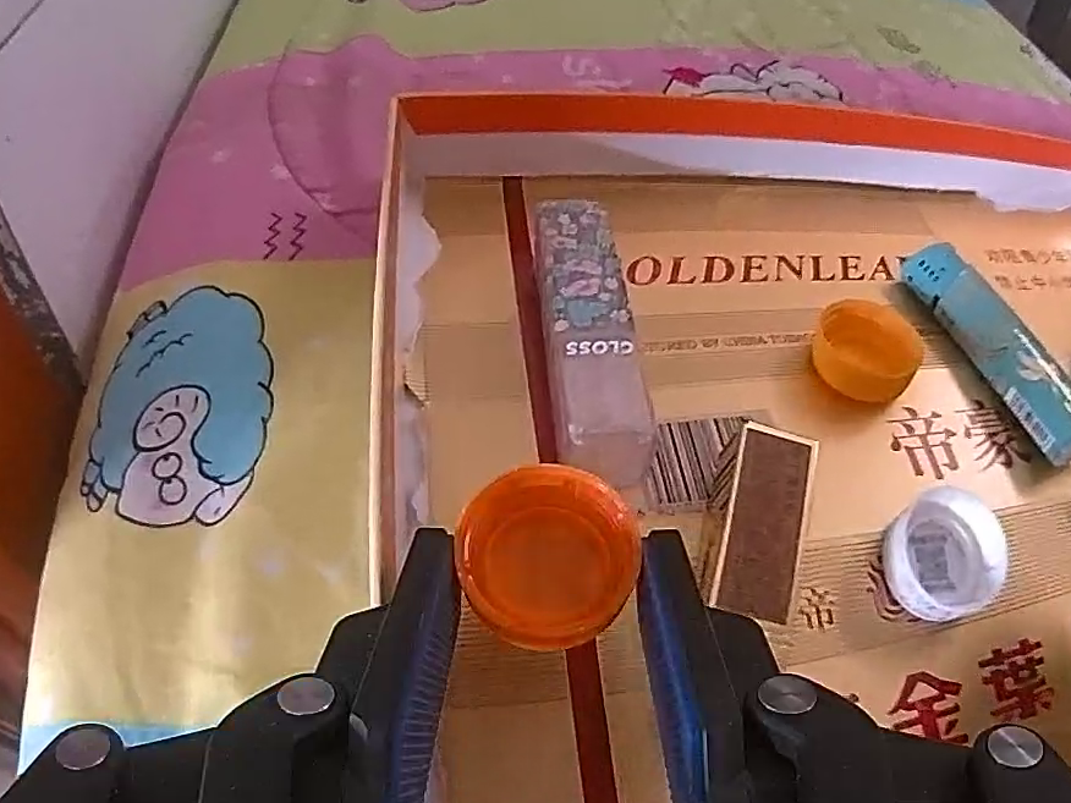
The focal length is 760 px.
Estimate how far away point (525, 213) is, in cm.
22.7
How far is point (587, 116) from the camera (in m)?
0.224
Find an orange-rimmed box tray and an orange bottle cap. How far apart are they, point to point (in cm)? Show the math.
Orange-rimmed box tray: at (762, 114), depth ≈ 23.0 cm
Orange bottle cap: at (548, 556), depth ≈ 12.2 cm
Offset in the image plane ≈ 13.1 cm
Depth offset = 23.0 - 12.2 = 10.8 cm
Distance = √(offset in the image plane² + depth offset²) = √(13.1² + 10.8²) = 17.0 cm
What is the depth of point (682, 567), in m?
0.107
